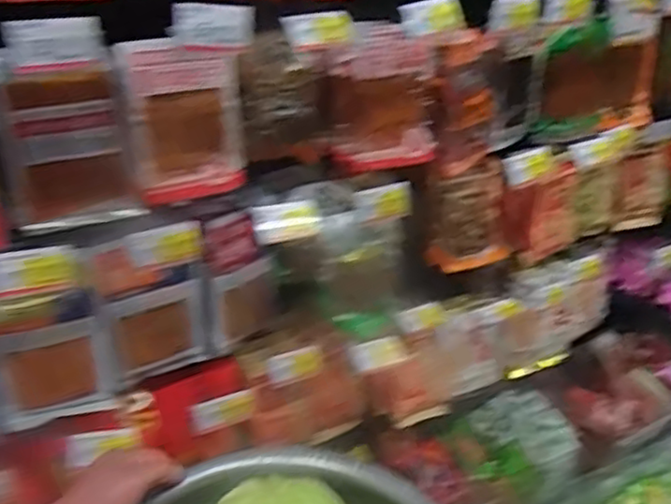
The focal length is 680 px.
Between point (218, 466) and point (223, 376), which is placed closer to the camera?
point (218, 466)

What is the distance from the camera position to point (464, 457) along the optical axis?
1.750 metres

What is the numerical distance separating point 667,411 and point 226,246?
140.1cm

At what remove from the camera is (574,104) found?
1.567m

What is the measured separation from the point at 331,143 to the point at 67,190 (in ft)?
1.738

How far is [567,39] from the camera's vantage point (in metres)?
1.441

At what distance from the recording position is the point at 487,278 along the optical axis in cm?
183.1

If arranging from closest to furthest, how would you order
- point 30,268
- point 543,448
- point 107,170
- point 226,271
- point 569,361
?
point 30,268, point 107,170, point 226,271, point 543,448, point 569,361

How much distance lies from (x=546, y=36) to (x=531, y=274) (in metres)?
0.657

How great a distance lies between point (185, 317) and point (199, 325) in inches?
1.30

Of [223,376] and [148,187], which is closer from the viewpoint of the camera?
[148,187]

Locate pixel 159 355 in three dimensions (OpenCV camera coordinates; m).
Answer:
(-0.324, 0.190, 1.249)

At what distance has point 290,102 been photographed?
1240mm

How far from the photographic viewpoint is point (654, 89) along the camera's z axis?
163.0 cm

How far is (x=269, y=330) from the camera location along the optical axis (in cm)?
145.0

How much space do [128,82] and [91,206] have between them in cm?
19.5

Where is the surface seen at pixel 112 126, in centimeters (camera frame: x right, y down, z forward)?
(-33.1, -18.6, 100.7)

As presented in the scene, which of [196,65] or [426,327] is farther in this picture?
[426,327]

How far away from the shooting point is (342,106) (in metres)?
1.276

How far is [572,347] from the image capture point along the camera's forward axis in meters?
2.021

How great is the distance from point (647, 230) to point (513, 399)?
0.605 m

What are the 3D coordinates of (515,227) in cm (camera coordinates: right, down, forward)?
(45.4, -6.3, 175.0)

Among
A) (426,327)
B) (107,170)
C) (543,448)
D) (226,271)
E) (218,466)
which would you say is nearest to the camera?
(218,466)
